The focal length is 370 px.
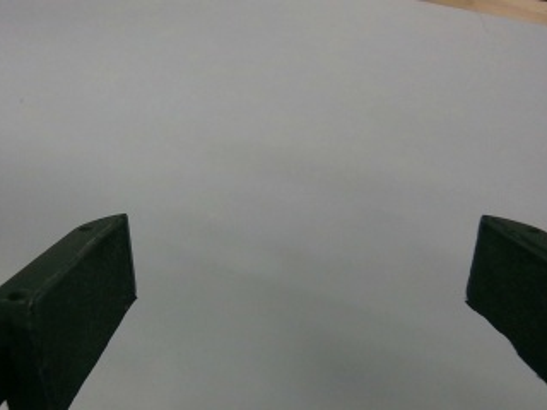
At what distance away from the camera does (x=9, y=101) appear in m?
0.205

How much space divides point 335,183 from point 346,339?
0.244ft

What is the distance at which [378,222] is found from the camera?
0.169 m

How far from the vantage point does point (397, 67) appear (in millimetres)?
241

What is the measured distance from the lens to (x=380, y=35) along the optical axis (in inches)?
10.39

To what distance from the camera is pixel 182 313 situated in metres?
0.140

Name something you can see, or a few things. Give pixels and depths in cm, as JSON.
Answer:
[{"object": "pale grey sheet", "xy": [274, 146], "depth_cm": 19.4}]

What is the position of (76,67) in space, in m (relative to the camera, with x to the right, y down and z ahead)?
(-0.122, -0.085, 0.226)

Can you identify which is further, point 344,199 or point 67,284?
point 344,199

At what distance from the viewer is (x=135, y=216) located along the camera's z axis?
16.5cm

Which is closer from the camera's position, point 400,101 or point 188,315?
point 188,315

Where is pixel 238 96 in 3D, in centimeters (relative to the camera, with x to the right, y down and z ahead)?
(-2.0, -6.3, 21.7)

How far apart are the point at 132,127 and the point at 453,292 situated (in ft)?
0.569

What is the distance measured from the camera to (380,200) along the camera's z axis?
0.176 meters

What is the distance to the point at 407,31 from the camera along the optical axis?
0.268m

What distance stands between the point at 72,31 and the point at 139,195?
15.8 cm

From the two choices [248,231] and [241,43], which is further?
[241,43]
